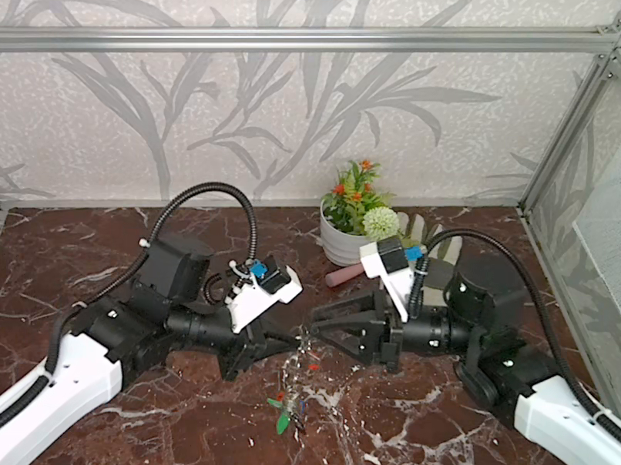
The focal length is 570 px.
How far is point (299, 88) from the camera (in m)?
1.08
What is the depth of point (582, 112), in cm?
107.5
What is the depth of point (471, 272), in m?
0.60
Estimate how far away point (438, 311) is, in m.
0.67
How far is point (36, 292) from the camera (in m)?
1.10
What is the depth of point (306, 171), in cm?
122.9
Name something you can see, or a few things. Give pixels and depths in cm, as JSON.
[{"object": "white flower pot with plant", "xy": [354, 214], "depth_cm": 103.0}]
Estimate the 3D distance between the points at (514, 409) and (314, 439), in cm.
39.4
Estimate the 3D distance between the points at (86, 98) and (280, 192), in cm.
45.6
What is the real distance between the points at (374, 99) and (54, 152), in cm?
65.6
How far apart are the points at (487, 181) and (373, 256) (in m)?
0.77
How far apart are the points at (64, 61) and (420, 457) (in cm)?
90.4
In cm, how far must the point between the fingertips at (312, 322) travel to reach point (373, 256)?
12.0
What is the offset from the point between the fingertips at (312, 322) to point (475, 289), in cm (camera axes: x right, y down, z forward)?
15.5, -4.7, -10.3
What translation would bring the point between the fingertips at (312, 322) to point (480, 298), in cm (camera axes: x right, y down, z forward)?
16.1, -3.8, -10.0
